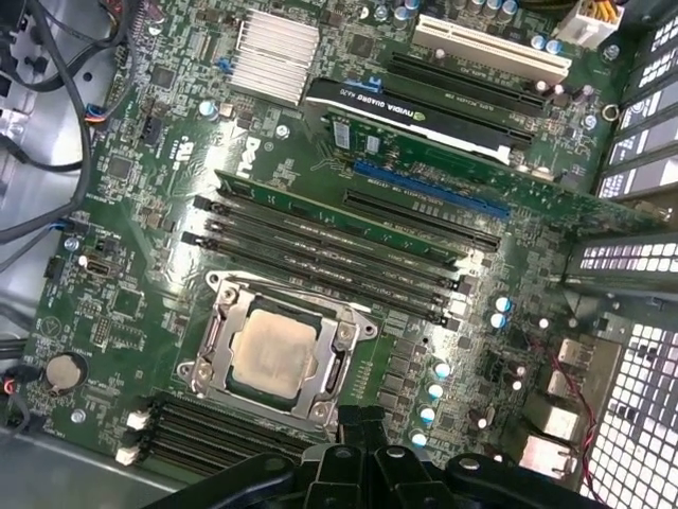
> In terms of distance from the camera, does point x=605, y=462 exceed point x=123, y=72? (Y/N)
N
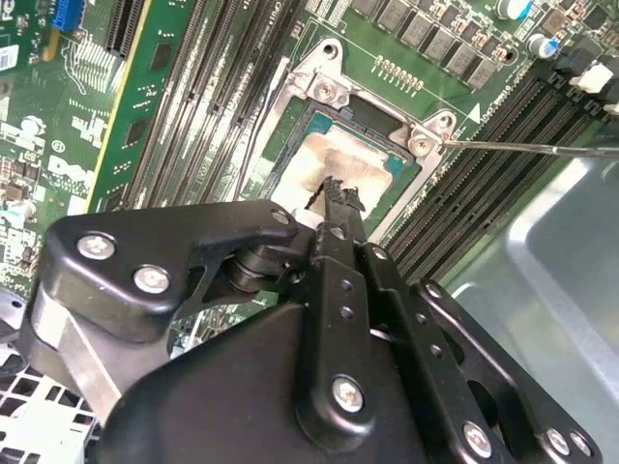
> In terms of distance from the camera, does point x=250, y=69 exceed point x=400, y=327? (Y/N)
Y
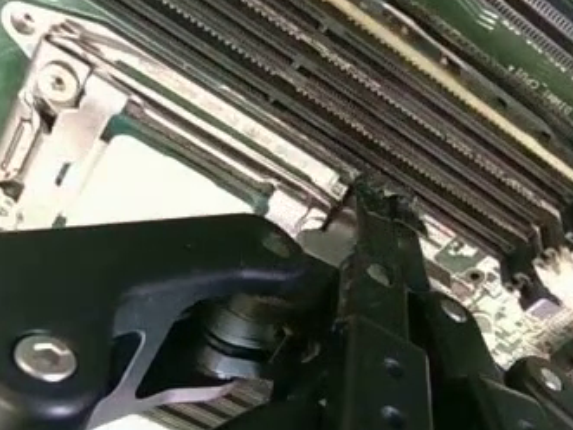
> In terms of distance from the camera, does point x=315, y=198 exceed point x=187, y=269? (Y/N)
Y
